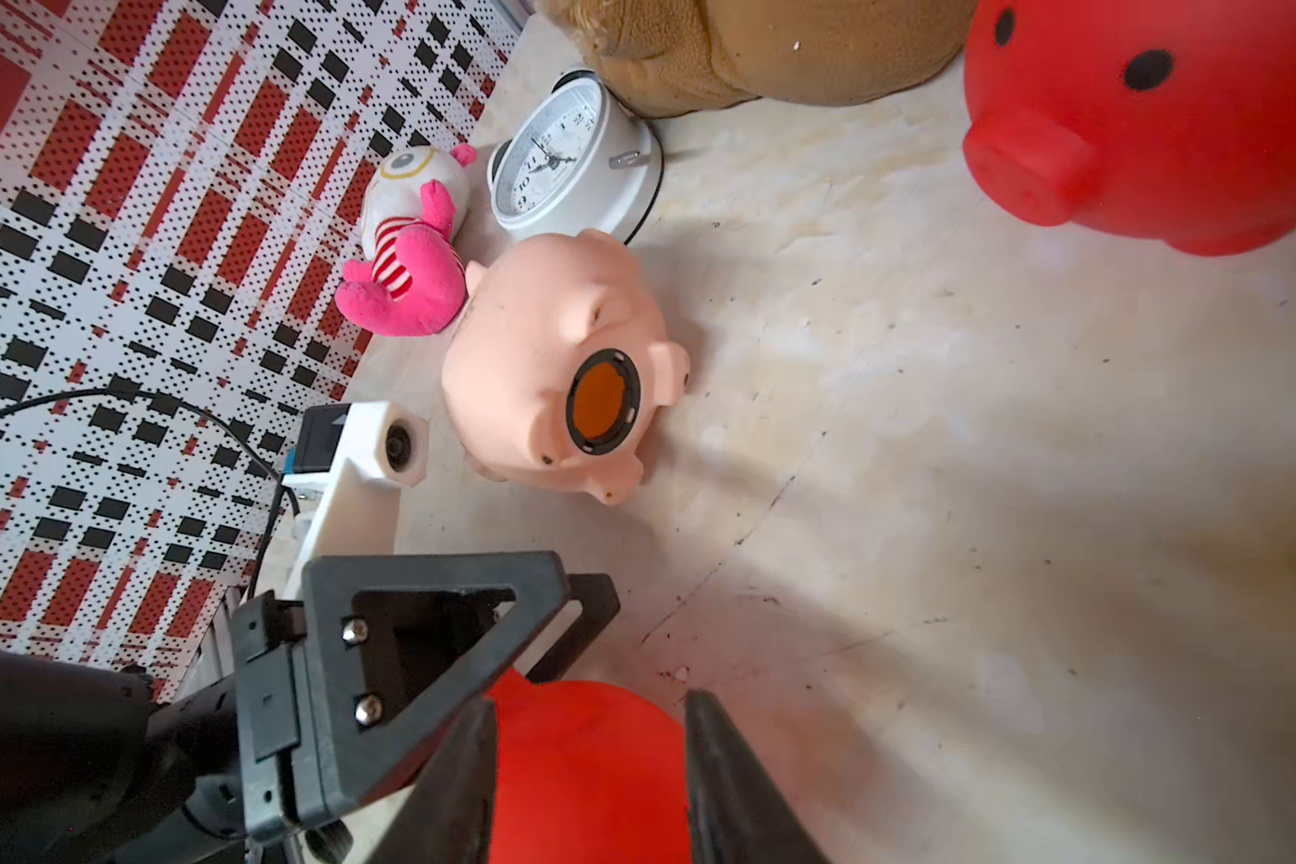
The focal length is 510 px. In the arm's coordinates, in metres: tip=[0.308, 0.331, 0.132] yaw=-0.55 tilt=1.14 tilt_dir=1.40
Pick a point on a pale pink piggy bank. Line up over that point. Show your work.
Pale pink piggy bank: at (560, 369)
Spot straight below the gripper: (809, 759)
Gap right in the image ≈ -0.043 m
Gap up in the image ≈ 0.128 m
Image right, in the arm's axes = (cos(yaw), sin(yaw)) = (cos(-0.55), sin(-0.55)) = (0.853, -0.523)
Image up, in the arm's axes = (-sin(yaw), cos(yaw)) = (0.523, 0.853)
Move = gap right · image right + gap up · image up = -0.043 · (0.853, -0.523) + 0.128 · (0.523, 0.853) = (0.030, 0.132) m
Goal = tip + move = (0.308, 0.331) + (0.030, 0.132) = (0.338, 0.463) m
Length of the move = √(0.030² + 0.132²) = 0.135 m
Already lined up (within 0.02 m)? 0.135 ≥ 0.02, so no
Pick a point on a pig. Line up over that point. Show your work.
Pig: at (1138, 106)
Spot straight below the gripper: (809, 759)
Gap right in the image ≈ 0.127 m
Gap up in the image ≈ 0.119 m
Image right, in the arm's axes = (cos(yaw), sin(yaw)) = (cos(-0.55), sin(-0.55)) = (0.853, -0.523)
Image up, in the arm's axes = (-sin(yaw), cos(yaw)) = (0.523, 0.853)
Move = gap right · image right + gap up · image up = 0.127 · (0.853, -0.523) + 0.119 · (0.523, 0.853) = (0.171, 0.035) m
Goal = tip + move = (0.308, 0.331) + (0.171, 0.035) = (0.479, 0.366) m
Length of the move = √(0.171² + 0.035²) = 0.175 m
Already lined up (within 0.02 m)? 0.175 ≥ 0.02, so no
